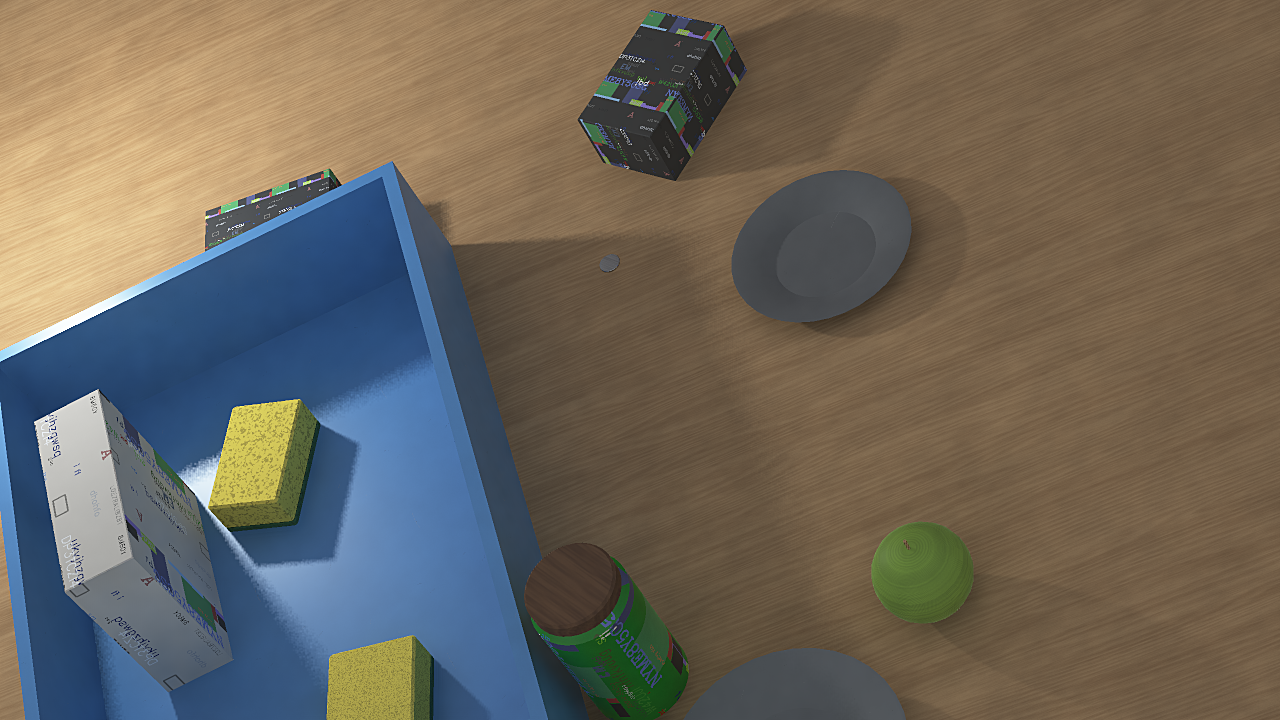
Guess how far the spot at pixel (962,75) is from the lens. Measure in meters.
2.30 m
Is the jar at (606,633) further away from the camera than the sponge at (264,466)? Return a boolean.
false
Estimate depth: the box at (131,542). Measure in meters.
2.11 m
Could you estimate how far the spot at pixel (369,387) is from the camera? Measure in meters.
2.34 m
